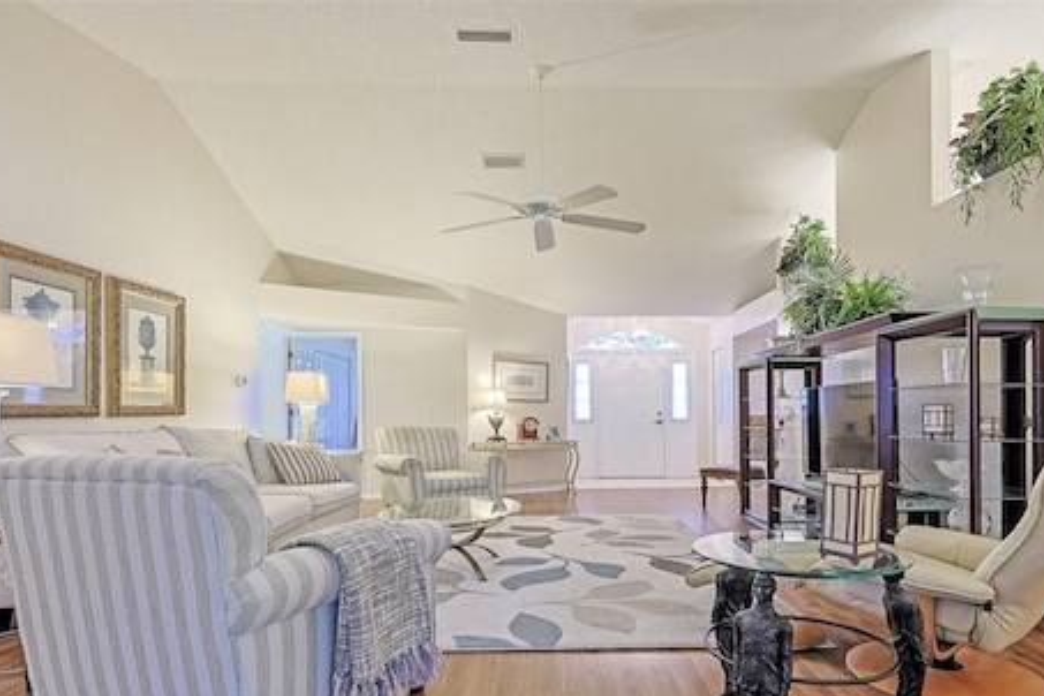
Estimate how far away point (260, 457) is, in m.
4.648
